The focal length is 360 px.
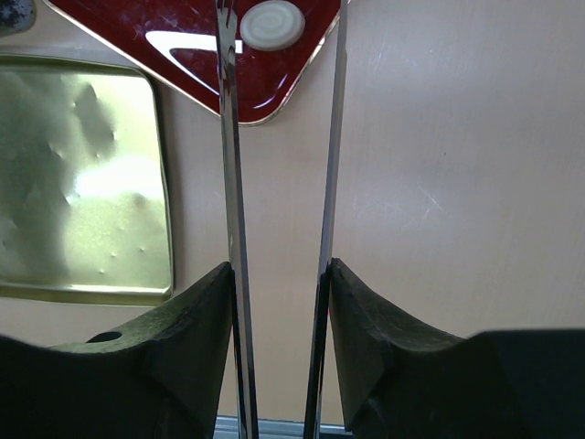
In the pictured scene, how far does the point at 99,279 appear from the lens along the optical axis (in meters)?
0.289

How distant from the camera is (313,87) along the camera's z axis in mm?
233

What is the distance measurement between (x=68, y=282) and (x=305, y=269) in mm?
193

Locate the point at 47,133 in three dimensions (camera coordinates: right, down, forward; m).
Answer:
(-0.171, -0.061, 0.247)

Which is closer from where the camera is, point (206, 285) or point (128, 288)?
point (206, 285)

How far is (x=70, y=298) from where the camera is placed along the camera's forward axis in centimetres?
29.1

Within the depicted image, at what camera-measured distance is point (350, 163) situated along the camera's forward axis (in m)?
0.251

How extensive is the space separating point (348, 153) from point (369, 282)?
104 millimetres

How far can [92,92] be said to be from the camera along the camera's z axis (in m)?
0.236

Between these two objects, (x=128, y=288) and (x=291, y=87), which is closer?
(x=291, y=87)

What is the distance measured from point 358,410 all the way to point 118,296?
0.853 ft

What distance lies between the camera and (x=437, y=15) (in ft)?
0.709

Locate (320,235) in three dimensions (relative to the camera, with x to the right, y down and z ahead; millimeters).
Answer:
(20, 10, 271)

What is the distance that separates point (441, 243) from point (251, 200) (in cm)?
14.5

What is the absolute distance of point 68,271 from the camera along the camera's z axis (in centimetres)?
28.7

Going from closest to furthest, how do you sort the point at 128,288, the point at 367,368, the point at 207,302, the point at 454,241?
the point at 367,368, the point at 207,302, the point at 454,241, the point at 128,288

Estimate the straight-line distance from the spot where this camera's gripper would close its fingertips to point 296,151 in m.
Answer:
0.121

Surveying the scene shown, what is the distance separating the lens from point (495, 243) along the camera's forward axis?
270 mm

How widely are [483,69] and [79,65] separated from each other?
0.258 metres

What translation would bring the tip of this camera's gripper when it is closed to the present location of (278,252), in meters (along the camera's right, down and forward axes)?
(-0.007, 0.004, 0.128)

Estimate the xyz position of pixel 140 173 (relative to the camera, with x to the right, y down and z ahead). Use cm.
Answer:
(-11.0, -3.5, 25.6)

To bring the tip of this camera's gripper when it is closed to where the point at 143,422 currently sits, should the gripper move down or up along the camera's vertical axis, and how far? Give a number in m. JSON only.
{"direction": "down", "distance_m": 0.018}

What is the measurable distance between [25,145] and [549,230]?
38.4 centimetres

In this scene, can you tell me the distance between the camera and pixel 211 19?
21.8 centimetres

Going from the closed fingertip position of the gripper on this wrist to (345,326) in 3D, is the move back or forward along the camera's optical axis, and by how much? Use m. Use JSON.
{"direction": "back", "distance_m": 0.041}

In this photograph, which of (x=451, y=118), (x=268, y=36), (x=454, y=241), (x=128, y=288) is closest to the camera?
(x=268, y=36)
